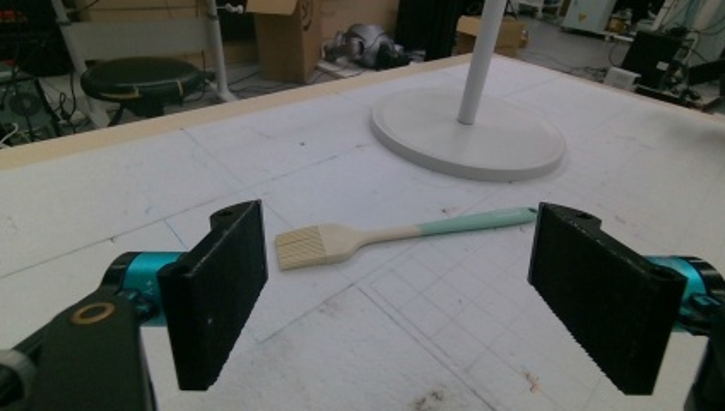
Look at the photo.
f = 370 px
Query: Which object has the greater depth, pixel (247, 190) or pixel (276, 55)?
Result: Farther: pixel (276, 55)
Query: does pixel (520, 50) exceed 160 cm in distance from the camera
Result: Yes
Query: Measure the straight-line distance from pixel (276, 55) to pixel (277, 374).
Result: About 234 cm, straight-line.
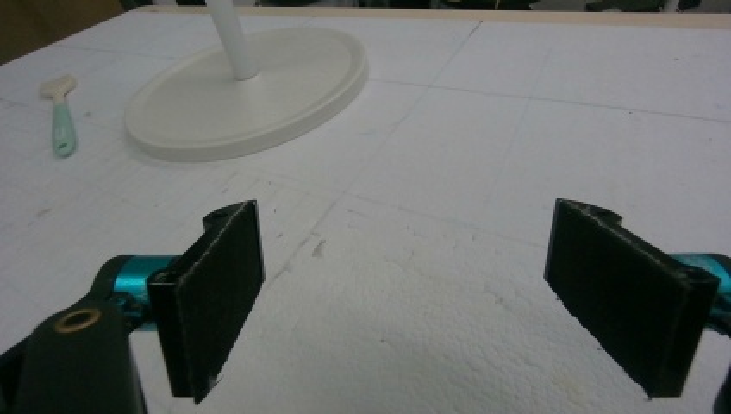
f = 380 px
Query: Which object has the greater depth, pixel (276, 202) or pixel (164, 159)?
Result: Farther: pixel (164, 159)
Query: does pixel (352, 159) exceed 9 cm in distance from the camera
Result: Yes
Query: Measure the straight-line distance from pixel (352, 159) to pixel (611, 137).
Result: About 15 cm, straight-line.
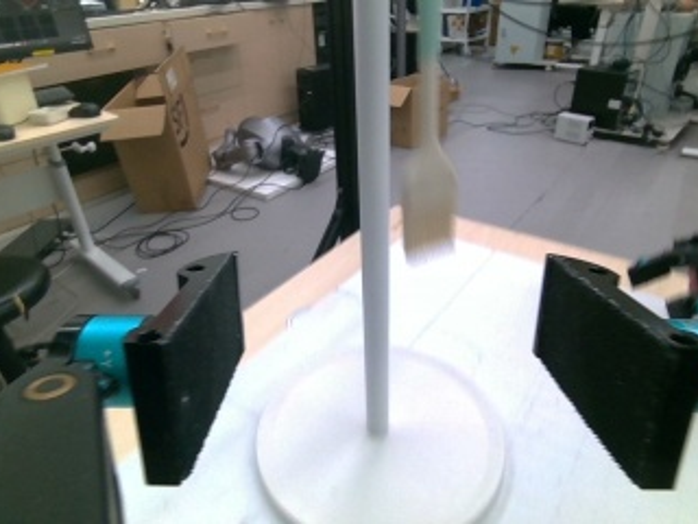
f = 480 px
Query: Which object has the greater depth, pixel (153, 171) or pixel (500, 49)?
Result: Farther: pixel (500, 49)
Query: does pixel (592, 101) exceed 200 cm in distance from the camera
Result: Yes
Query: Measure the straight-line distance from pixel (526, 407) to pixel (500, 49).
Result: About 554 cm, straight-line.
